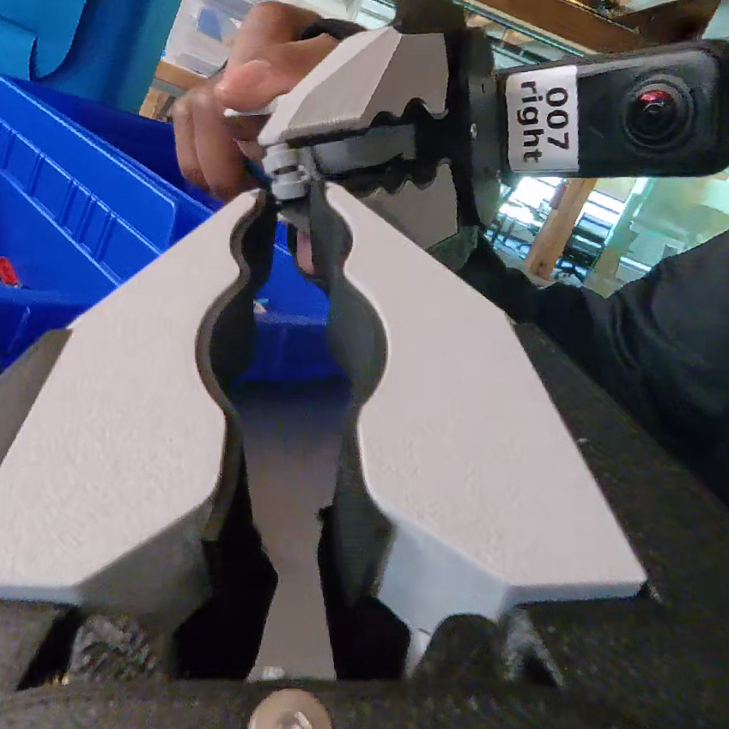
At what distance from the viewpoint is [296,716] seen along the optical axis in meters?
0.06

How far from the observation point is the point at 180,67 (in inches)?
63.08

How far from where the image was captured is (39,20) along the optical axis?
0.48 meters

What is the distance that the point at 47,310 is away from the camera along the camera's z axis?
0.28m

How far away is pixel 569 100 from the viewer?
256 mm

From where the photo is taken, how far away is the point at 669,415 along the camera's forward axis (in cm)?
41.7

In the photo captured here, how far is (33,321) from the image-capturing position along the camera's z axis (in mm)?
274

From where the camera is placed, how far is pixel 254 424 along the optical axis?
15.28 inches

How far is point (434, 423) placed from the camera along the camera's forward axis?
8.4 centimetres
